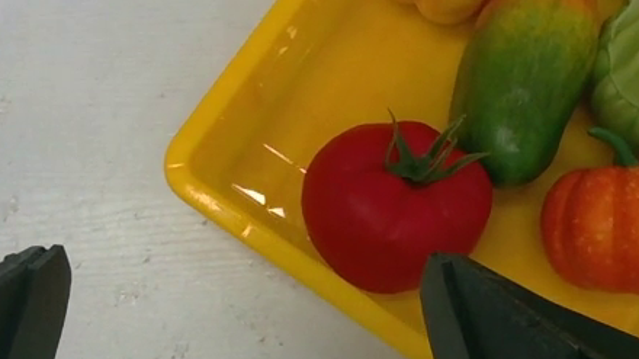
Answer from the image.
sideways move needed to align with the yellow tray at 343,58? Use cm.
Close to 5.1 cm right.

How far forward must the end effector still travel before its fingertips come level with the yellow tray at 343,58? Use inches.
7.5 in more.

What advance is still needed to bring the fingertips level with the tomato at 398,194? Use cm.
Roughly 8.3 cm.

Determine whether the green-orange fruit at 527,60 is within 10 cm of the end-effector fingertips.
no

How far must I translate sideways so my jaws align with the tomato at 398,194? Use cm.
6.3 cm right to line up with the tomato at 398,194.

